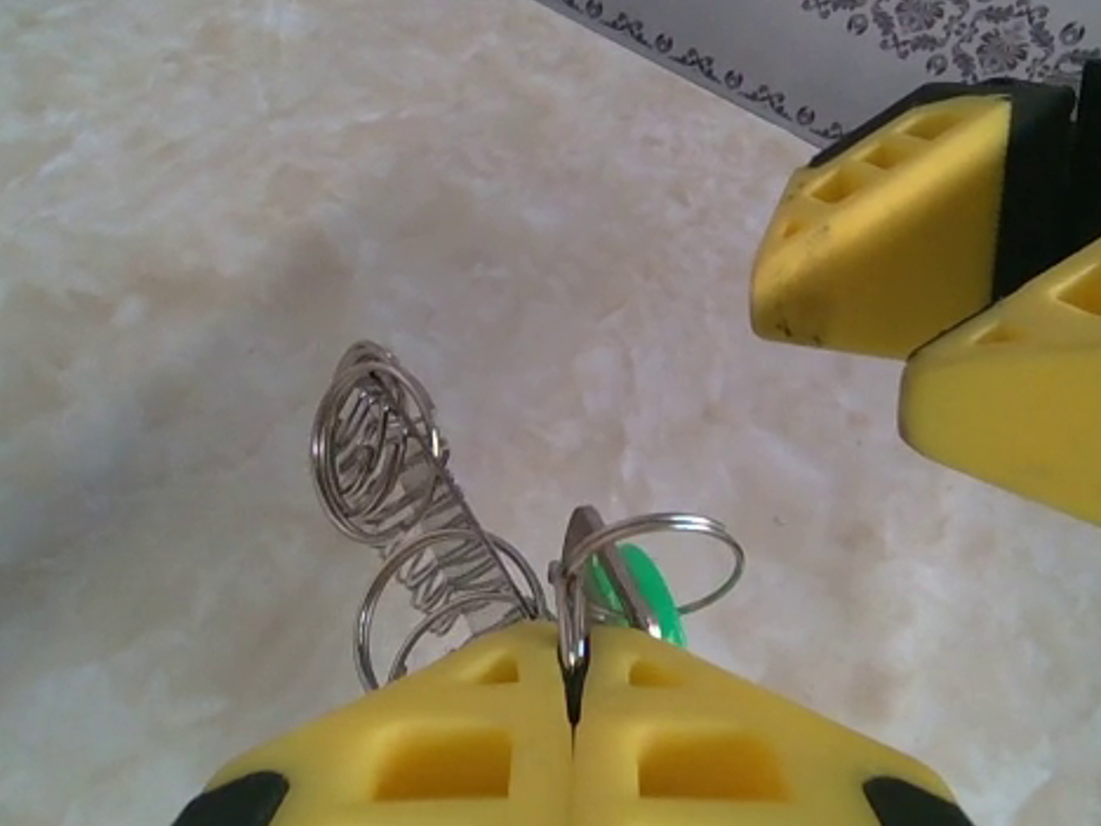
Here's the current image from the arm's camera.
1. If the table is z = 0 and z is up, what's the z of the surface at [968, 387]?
About 23.8 centimetres
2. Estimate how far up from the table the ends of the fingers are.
About 23.1 centimetres
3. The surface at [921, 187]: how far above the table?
About 22.8 centimetres
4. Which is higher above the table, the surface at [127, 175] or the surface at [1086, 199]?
The surface at [1086, 199]
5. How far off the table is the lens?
About 32.1 centimetres
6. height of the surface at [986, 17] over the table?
About 8.5 centimetres
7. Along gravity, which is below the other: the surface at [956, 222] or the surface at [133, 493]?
The surface at [133, 493]
